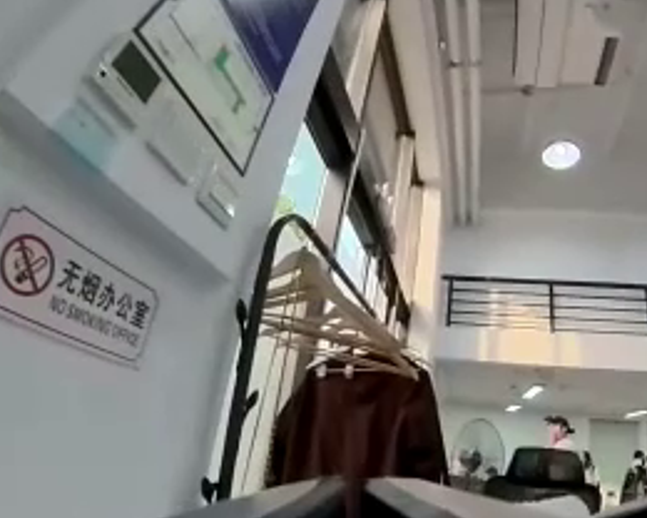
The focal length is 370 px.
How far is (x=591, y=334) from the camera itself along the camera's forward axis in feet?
15.297

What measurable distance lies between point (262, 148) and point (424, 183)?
4.892m

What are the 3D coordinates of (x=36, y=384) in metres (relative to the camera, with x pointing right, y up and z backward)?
(-0.323, -0.133, -0.351)

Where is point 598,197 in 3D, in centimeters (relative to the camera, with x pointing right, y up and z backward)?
(449.3, 109.7, -527.7)

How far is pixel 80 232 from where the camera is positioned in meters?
0.419

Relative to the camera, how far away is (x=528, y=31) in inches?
144.22

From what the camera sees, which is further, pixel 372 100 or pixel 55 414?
pixel 372 100

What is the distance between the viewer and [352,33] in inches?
109.41

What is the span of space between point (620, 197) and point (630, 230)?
562mm

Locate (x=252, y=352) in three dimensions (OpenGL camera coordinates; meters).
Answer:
(-0.123, -0.159, -0.626)

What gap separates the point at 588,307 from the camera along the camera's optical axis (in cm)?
484.2

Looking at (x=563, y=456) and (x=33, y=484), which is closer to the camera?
(x=33, y=484)

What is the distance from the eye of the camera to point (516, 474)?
1.407 metres

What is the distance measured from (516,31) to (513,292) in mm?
3637

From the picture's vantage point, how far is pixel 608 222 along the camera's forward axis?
5.237 meters

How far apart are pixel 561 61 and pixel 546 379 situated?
14.658ft

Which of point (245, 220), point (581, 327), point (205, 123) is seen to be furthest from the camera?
point (581, 327)

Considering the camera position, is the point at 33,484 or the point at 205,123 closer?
the point at 33,484

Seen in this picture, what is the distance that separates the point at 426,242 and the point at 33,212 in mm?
4885

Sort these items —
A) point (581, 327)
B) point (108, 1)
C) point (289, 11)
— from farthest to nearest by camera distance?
1. point (581, 327)
2. point (289, 11)
3. point (108, 1)

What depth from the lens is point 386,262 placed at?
10.024 ft

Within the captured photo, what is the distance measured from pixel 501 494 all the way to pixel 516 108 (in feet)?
16.226

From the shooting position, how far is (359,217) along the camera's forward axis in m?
2.514
